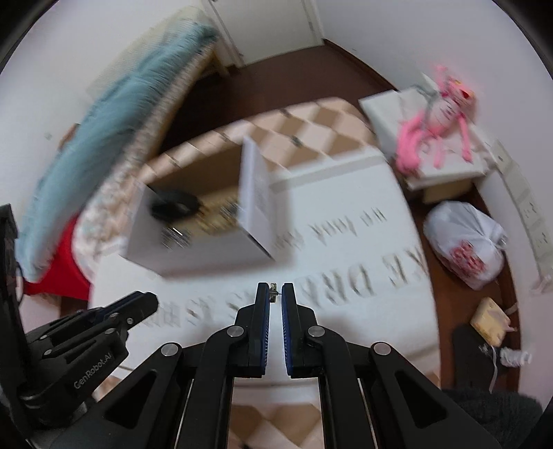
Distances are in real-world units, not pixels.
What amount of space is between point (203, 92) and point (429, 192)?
2.009m

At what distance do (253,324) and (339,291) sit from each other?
12.9 cm

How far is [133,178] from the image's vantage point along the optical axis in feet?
1.392

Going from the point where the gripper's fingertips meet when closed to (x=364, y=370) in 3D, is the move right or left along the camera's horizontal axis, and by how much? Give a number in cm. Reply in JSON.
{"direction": "right", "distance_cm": 3.1}

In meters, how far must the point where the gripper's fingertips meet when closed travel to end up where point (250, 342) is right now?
0.056

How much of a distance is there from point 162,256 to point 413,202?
758 mm

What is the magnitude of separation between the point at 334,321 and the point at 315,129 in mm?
267

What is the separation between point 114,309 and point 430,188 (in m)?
0.705

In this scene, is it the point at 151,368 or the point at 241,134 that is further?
the point at 241,134

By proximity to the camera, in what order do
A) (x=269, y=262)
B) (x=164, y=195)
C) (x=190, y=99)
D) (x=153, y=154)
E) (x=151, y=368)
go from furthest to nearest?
(x=190, y=99), (x=153, y=154), (x=164, y=195), (x=269, y=262), (x=151, y=368)

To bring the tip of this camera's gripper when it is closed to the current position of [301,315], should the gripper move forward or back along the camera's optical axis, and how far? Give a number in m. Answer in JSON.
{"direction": "back", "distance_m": 0.037}

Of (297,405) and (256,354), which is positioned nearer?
(256,354)

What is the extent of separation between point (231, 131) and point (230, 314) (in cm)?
31.5

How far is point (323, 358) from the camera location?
64mm

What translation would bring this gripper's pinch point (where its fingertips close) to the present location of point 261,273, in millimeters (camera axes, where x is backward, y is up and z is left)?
(-96, -4, 15)

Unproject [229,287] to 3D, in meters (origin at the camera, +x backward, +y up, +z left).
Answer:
(-0.230, -0.059, 0.050)

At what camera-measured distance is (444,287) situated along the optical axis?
0.492 meters

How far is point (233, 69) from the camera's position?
5.532 ft

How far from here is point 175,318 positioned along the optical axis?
0.234 meters

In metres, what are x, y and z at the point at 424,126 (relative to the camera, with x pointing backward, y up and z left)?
(-0.485, 0.345, -0.476)

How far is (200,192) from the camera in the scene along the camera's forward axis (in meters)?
0.293

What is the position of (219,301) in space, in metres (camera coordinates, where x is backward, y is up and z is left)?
(-0.227, -0.074, 0.062)

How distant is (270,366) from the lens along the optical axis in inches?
7.09

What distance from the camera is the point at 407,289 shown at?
17.0 cm

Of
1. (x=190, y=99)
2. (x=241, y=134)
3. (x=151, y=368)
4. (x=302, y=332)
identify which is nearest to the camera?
(x=151, y=368)

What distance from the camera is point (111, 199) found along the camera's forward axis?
45.3cm

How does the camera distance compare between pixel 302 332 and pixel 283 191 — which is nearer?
pixel 302 332
